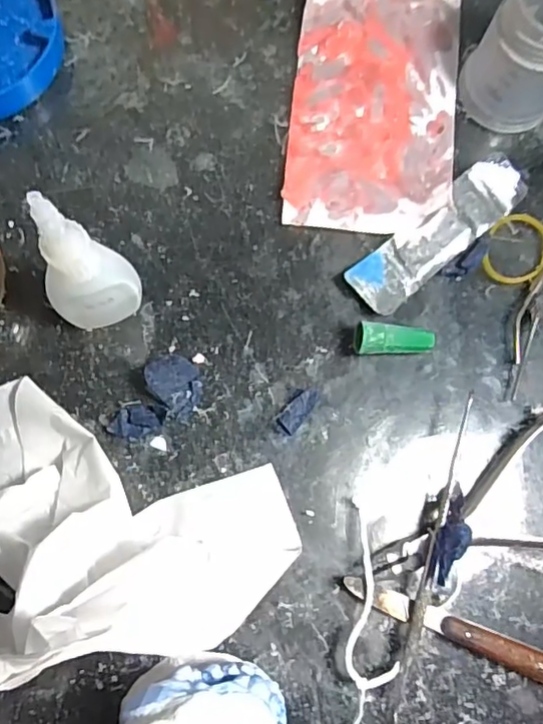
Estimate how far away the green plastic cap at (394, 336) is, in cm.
24.8
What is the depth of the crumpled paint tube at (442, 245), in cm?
25.6
